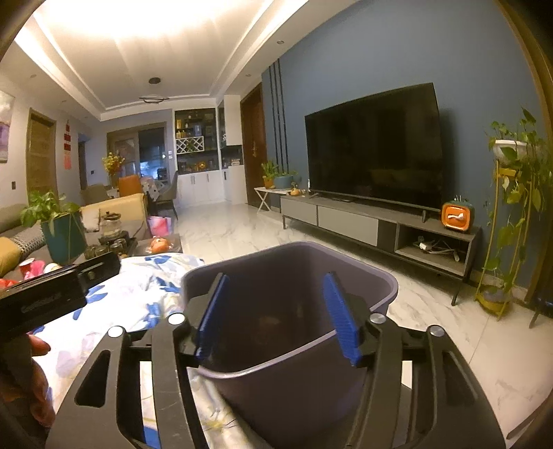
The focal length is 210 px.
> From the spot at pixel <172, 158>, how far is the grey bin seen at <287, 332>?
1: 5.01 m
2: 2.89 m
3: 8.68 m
1: 5.01 m
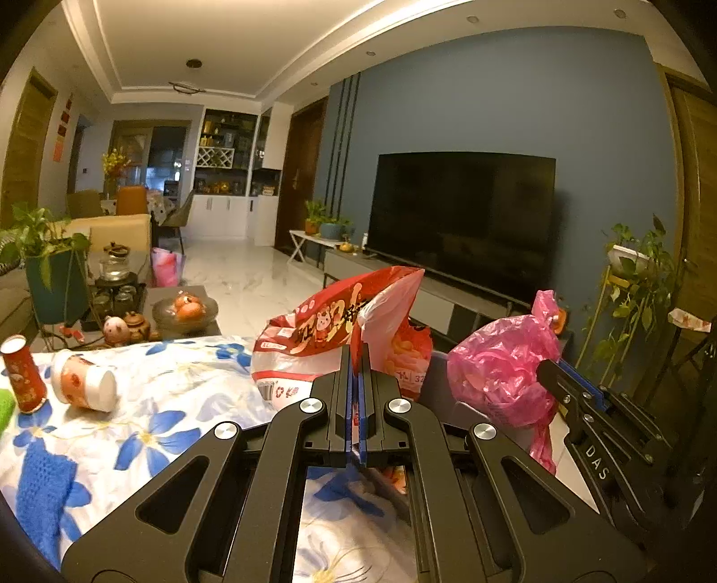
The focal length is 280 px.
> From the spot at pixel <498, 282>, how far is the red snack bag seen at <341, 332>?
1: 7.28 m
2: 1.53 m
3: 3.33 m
2: 1.53 m
